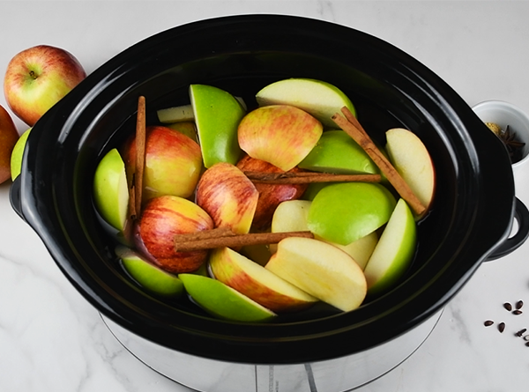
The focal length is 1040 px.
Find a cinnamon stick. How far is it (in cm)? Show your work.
Location: (234, 240)
Opposite edges: (175, 245), (312, 234)
Apparent span = √((312 − 175)² + (245 − 234)²) = 137 px
Actual span ≈ 9.8 cm
Depth = focal length × actual span / apparent span = 1040 × 9.8 / 137 = 74.4 cm
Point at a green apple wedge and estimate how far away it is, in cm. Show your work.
Location: (299, 223)
Opposite edges: (274, 212), (372, 252)
Apparent span = √((372 − 274)² + (252 − 212)²) = 106 px
Actual span ≈ 7.7 cm
Depth = focal length × actual span / apparent span = 1040 × 7.7 / 106 = 75.5 cm
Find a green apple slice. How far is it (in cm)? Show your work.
Location: (307, 97)
Opposite edges: (259, 91), (353, 106)
Apparent span = √((353 − 259)² + (106 − 91)²) = 95 px
Actual span ≈ 7.4 cm
Depth = focal length × actual span / apparent span = 1040 × 7.4 / 95 = 81.0 cm
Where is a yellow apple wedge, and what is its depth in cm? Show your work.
Location: (257, 282)
Opposite edges: (210, 256), (306, 307)
Apparent span = √((306 − 210)² + (307 − 256)²) = 109 px
Actual span ≈ 7.6 cm
Depth = focal length × actual span / apparent span = 1040 × 7.6 / 109 = 72.5 cm
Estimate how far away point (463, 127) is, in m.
0.77
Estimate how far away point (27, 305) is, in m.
0.87
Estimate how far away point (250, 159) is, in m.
0.80
